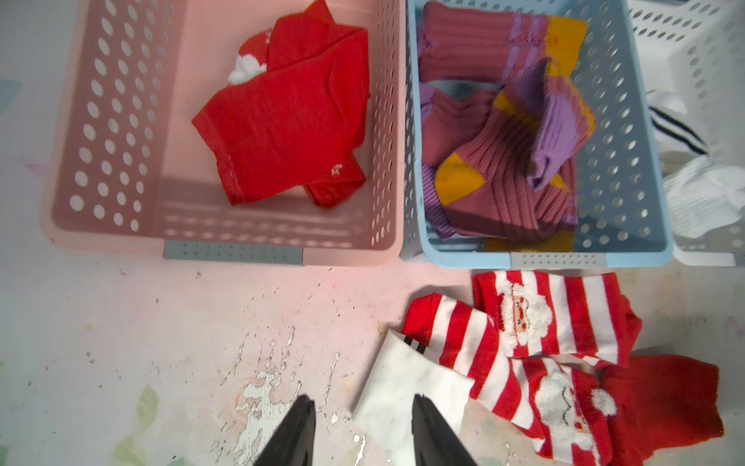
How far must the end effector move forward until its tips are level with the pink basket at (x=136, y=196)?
14.1 centimetres
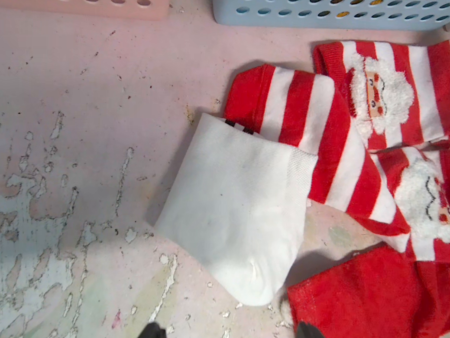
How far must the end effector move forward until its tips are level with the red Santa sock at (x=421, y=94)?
16.8 centimetres
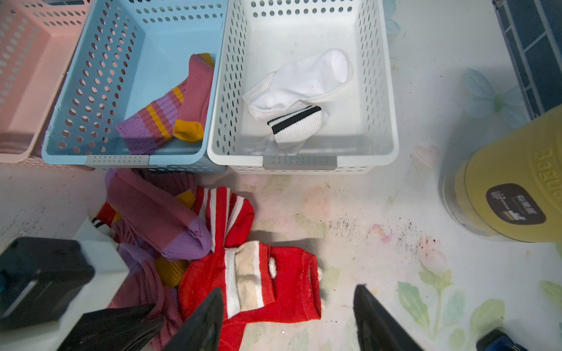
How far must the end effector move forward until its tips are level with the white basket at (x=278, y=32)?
37.8 centimetres
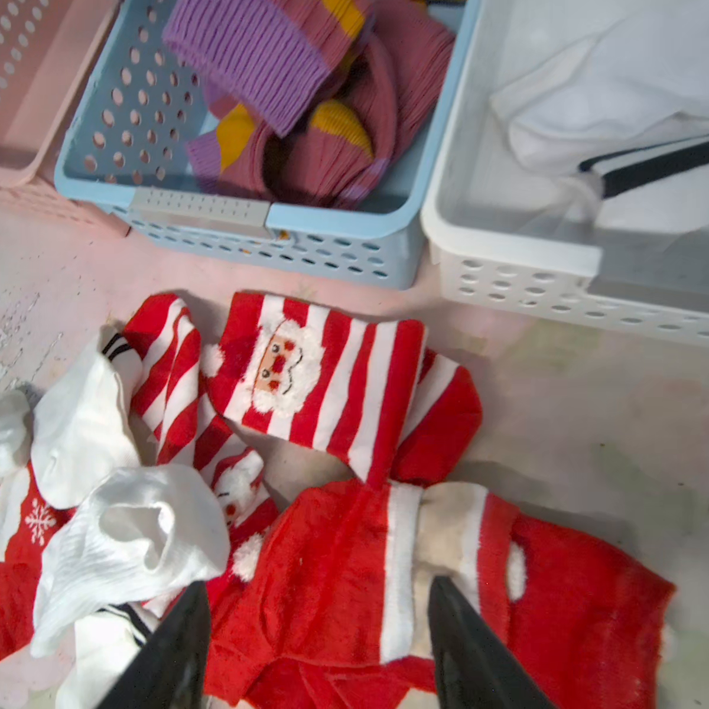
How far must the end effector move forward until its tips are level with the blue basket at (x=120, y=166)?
22.8 centimetres
